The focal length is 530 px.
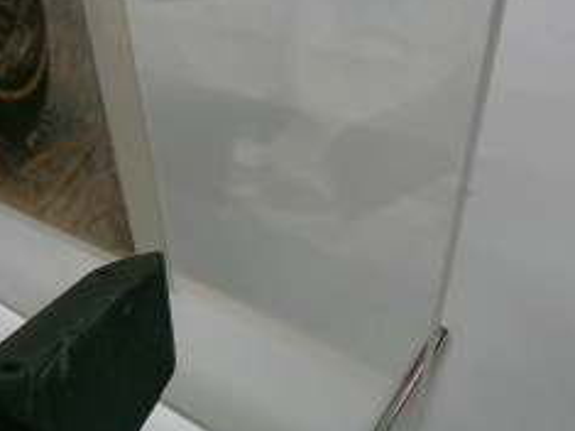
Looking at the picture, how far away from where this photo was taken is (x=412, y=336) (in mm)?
186

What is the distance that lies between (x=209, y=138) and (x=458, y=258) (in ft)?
0.504

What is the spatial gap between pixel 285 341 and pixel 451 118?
15.9cm

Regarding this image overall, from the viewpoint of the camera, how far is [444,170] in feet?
0.823

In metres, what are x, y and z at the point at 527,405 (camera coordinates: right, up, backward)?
(0.077, -0.061, -0.160)

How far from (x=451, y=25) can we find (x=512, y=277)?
0.228 m

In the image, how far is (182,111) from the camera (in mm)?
321

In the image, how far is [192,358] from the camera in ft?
0.637

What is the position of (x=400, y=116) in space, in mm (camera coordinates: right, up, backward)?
(62, 54, -289)

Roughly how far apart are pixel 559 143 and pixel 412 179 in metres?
0.079

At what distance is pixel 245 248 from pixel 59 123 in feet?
0.332

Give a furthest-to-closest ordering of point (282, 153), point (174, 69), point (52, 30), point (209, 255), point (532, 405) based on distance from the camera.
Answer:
1. point (174, 69)
2. point (282, 153)
3. point (209, 255)
4. point (532, 405)
5. point (52, 30)

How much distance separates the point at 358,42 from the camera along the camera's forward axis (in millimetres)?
358

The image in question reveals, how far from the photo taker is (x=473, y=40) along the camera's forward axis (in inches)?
13.49

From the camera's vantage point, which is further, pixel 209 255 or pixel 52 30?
pixel 209 255

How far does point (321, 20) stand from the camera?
0.391m

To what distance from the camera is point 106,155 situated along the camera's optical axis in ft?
0.466

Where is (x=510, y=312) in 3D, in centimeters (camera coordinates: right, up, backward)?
(8.2, -3.6, -18.6)

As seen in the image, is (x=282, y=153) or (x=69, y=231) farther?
(x=282, y=153)

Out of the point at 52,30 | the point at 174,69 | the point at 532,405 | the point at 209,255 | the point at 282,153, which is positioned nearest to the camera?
the point at 52,30

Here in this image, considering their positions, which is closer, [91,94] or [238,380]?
[91,94]

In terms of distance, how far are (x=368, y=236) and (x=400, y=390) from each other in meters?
0.074

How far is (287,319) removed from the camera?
0.201 meters
